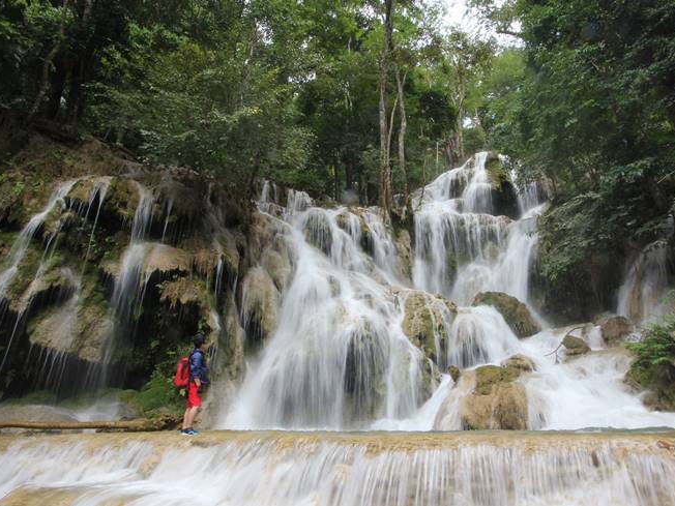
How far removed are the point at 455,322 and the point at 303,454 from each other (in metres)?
6.46

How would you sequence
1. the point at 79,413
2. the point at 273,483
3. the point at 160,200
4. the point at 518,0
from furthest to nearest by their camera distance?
1. the point at 518,0
2. the point at 160,200
3. the point at 79,413
4. the point at 273,483

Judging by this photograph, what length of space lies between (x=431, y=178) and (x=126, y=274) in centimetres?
2125

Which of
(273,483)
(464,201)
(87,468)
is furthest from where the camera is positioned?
(464,201)

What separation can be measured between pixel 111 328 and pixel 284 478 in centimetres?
579

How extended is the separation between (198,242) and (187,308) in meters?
1.82

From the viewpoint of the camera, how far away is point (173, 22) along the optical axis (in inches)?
539

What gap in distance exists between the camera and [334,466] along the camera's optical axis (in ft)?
15.6

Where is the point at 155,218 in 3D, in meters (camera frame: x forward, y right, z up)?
(10.25, -4.02, 0.76)

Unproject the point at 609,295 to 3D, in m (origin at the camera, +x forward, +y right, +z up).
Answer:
(12.15, 7.99, -1.25)

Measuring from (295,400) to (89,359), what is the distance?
3.98 metres

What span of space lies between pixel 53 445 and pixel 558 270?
11.3 m

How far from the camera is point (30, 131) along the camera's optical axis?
446 inches

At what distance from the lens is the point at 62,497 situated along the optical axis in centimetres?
482

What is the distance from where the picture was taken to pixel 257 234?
12.7m

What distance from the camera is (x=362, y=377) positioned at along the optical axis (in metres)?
9.20

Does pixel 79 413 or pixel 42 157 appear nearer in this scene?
pixel 79 413

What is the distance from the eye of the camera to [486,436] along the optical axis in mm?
4926

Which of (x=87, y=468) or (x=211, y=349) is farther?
(x=211, y=349)

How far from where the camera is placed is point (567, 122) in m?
11.9

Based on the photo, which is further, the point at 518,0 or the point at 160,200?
the point at 518,0

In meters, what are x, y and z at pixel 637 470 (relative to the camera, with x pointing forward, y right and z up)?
(3.80, 2.77, -2.01)

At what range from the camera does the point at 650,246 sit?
11.2 m
